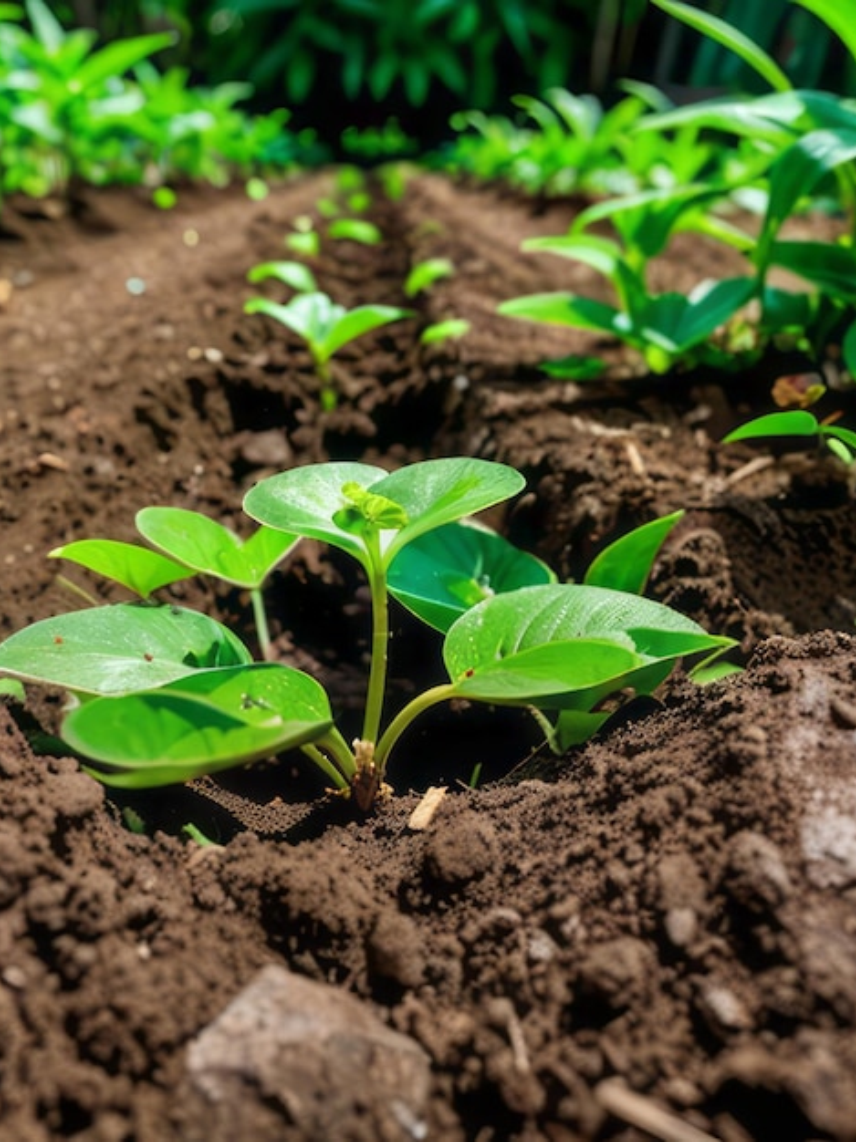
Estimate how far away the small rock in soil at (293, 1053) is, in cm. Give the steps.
Edge pixels: (184, 1062), (428, 1062)
Real span ≈ 4.7 cm
Span in pixels = 428 - 184 = 244 px
Focal length ≈ 1330 px
Depth = focal length · real span / span in pixels = 1330 · 4.7 / 244 = 25.6 cm
